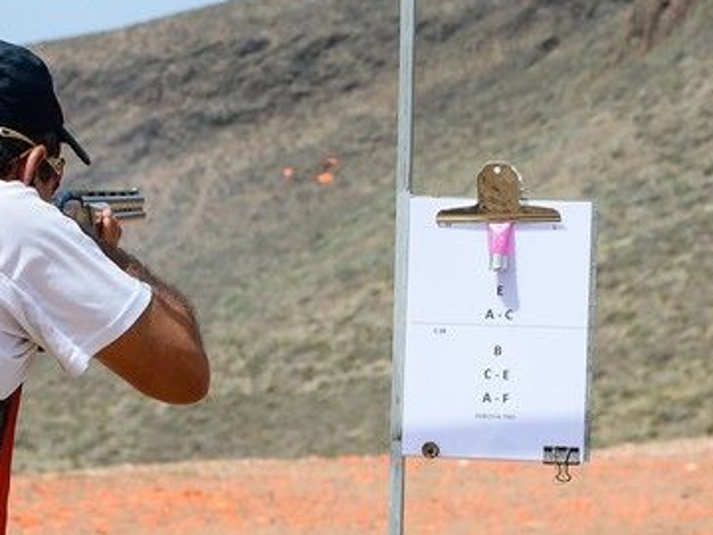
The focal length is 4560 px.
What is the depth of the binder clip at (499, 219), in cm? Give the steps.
Endpoints: (489, 269), (552, 207)
Physical size ≈ 17.2 cm
Size in the image = sqrt((552 - 489)^2 + (269 - 207)^2) = 88 px
Depth = focal length * physical size / size in the image = 4560 * 17.2 / 88 = 891.3 cm
